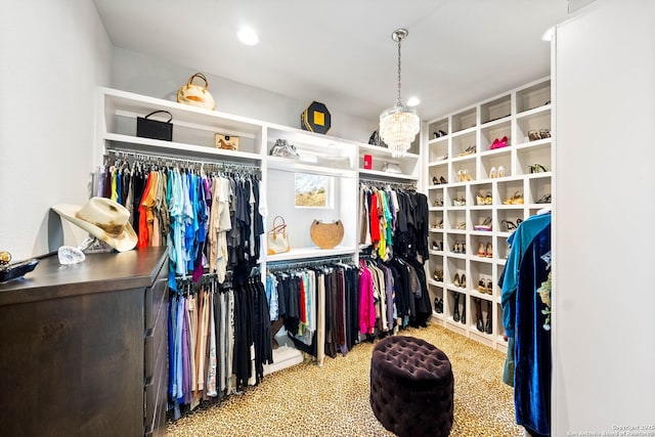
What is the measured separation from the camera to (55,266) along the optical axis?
0.86m

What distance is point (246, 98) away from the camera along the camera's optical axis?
8.29ft

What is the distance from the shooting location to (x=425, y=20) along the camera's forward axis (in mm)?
1672

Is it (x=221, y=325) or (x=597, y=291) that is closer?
(x=597, y=291)

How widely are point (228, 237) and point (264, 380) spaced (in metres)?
1.29

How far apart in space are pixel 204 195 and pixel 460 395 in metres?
2.55

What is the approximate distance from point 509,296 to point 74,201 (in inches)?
95.3

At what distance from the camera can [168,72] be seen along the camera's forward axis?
7.18ft

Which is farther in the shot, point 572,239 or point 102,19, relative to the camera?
point 102,19

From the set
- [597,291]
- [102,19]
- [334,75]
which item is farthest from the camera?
[334,75]

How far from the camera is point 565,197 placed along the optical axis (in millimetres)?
977

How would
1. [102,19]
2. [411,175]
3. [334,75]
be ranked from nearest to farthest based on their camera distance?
[102,19] < [334,75] < [411,175]

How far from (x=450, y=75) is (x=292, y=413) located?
3128 millimetres

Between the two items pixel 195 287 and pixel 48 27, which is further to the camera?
pixel 195 287

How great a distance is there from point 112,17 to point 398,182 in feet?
10.5

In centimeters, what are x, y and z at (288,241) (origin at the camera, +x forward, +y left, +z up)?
(261, 41, -23)

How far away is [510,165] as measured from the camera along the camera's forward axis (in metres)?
2.86

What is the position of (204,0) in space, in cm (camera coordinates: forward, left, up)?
(152, 75, 132)

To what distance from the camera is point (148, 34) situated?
1.84 meters

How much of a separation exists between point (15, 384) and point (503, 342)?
3.43 metres

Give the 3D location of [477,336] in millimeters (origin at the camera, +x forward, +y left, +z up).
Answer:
(2889, -1729, -1357)

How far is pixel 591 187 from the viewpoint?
35.7 inches

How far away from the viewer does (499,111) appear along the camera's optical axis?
116 inches
